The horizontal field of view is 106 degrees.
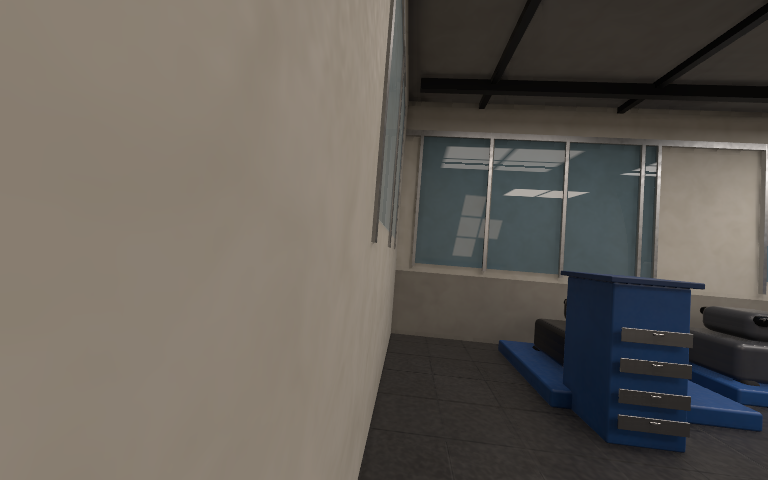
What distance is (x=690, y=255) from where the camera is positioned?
4.751m

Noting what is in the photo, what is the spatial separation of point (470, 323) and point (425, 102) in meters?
3.974

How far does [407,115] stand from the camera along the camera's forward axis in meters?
5.255

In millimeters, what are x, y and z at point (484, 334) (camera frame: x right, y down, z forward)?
(1706, 1604, 4945)

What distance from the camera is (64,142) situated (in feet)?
0.569

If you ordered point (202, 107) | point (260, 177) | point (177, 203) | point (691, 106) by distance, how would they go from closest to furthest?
point (177, 203), point (202, 107), point (260, 177), point (691, 106)

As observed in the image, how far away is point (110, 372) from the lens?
8.31 inches

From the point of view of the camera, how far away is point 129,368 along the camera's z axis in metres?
0.226

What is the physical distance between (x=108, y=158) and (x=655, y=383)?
3406 mm

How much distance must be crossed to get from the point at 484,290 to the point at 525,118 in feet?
10.085

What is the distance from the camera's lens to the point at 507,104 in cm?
511.4

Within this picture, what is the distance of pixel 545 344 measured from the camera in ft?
12.676

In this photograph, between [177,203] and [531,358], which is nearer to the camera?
[177,203]

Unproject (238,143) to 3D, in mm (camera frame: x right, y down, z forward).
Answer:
(-171, -113, 342)

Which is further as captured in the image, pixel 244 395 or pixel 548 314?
pixel 548 314

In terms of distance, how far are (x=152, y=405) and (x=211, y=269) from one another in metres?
0.127

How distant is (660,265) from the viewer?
4.782 m

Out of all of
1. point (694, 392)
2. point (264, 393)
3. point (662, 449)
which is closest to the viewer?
point (264, 393)

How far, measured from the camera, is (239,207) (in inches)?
13.93

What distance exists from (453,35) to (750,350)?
17.046 feet

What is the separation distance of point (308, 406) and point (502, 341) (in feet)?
14.444

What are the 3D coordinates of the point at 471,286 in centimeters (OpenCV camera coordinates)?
(150.2, 79.8, 500.1)

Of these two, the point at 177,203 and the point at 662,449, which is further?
the point at 662,449
